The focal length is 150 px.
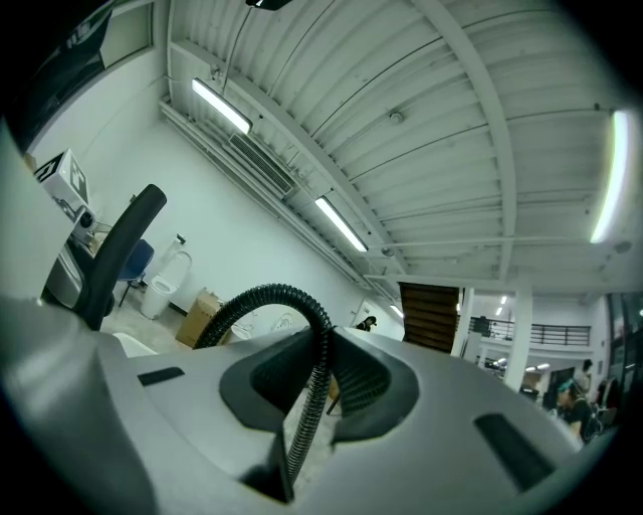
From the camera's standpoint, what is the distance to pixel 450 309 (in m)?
2.415

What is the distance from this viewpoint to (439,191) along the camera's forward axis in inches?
51.47

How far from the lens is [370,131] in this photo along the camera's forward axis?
1.173m

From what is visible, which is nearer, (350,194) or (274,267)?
(350,194)

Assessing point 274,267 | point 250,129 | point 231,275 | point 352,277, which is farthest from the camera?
point 352,277

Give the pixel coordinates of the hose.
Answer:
(268, 300)

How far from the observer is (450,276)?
2173 millimetres

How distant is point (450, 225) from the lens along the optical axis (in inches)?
61.03

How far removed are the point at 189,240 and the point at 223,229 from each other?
60.7cm

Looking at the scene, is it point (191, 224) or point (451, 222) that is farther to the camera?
point (191, 224)

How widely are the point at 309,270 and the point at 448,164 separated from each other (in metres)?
2.979

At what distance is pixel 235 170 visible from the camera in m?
2.094

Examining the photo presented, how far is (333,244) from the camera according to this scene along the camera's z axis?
3.625 meters

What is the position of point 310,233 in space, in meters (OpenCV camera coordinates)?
(-0.228, -0.414, 2.888)

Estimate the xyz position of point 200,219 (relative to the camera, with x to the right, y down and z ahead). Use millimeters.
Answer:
(-2059, -599, 2116)

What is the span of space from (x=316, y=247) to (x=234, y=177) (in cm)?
215.9

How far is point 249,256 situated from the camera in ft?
8.581

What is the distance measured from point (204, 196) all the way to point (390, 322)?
21.955 feet
